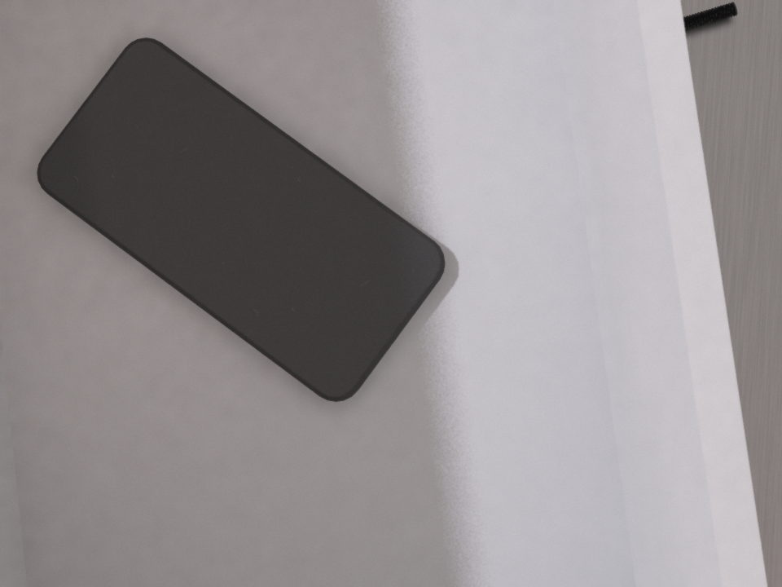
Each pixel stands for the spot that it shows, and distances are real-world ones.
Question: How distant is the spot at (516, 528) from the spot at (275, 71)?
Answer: Approx. 0.207 m.

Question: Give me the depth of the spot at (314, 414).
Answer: Approx. 0.628 m.

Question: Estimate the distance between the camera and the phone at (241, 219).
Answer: Approx. 0.628 m.

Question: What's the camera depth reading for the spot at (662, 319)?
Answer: Approx. 0.447 m.

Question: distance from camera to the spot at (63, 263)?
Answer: Approx. 0.638 m.

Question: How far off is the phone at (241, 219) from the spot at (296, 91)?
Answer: Approx. 0.058 m.

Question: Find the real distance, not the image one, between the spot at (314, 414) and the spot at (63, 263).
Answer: Approx. 0.118 m.

